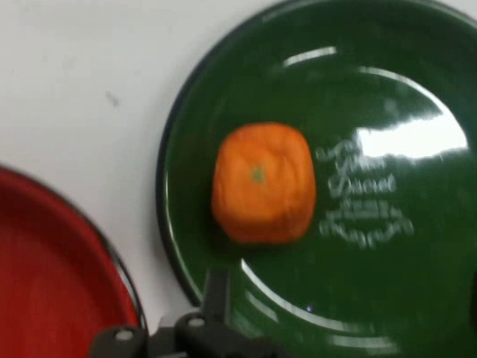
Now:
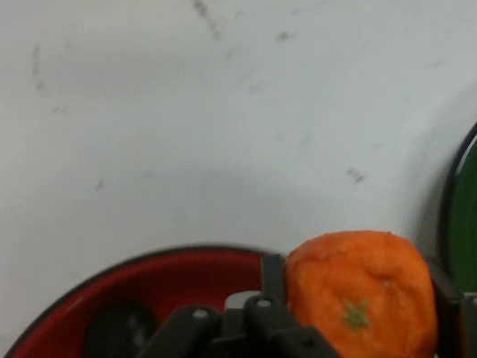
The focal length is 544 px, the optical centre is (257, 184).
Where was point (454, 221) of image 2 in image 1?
[171, 148]
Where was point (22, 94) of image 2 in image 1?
out of view
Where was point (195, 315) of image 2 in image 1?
on the gripper
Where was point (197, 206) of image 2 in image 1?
out of view
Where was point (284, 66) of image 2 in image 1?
out of view
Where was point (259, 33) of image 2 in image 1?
out of view
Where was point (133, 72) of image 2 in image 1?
out of view
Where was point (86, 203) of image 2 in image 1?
out of view
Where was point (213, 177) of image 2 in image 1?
out of view
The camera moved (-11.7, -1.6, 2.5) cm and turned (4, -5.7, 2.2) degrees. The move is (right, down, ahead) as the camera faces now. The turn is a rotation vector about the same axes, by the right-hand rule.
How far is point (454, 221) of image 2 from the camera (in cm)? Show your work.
In image 1: (171, 148)
Lens distortion: small
Corrected for the turn = (171, 148) rotated by (-4, 5.7, -2.2) degrees = (225, 188)
Parallax in x = 225 − 454 = -229 px
Pixels from centre = 225 − 257 = -32 px
Depth = (focal length × move right − pixels from centre × move ahead) / parallax = (544 × (-11.7) − (-32) × 2.5) / (-229) = (-6364.8 − (-80)) / (-229) = -6284.8 / (-229) = 27.4 cm
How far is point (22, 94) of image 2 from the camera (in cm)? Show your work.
In image 1: out of view, so can't triangulate
Depth by eye ≈ 35.4 cm
